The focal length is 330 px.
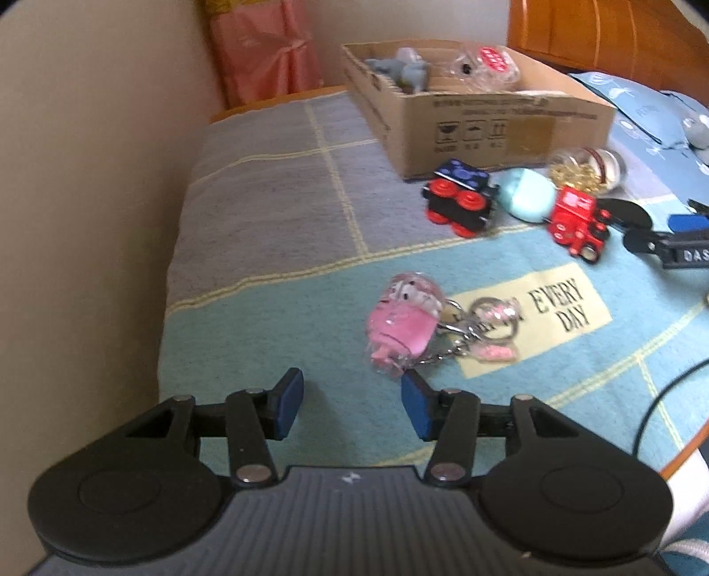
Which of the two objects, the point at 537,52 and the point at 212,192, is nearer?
the point at 212,192

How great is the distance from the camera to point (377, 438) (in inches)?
5.73

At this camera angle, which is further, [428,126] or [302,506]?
[428,126]

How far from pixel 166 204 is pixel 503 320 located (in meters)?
0.368

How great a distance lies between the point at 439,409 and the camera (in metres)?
0.097

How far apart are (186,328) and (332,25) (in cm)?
103.1

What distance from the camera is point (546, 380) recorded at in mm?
152

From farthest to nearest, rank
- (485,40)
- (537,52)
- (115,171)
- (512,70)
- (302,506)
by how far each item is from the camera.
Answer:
(485,40)
(537,52)
(512,70)
(115,171)
(302,506)

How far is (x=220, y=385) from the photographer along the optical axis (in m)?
0.166

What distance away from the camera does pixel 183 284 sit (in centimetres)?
20.7

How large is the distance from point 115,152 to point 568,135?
16.81 inches

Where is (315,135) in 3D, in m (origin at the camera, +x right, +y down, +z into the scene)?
(-0.036, -0.166, 0.310)

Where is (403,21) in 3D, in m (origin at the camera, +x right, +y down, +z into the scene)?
(0.172, -0.885, 0.775)

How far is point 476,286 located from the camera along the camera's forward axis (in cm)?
19.1

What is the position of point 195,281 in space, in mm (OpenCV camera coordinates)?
(-105, -11, 208)

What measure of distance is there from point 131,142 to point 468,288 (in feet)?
1.124

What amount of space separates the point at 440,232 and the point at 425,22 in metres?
1.041

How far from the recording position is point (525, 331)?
17.1 cm

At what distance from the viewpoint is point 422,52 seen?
0.350 m

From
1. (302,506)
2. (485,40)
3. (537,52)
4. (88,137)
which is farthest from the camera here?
(485,40)

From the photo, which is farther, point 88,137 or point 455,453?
point 88,137

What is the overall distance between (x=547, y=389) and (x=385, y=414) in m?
0.088

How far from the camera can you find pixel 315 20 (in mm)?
737
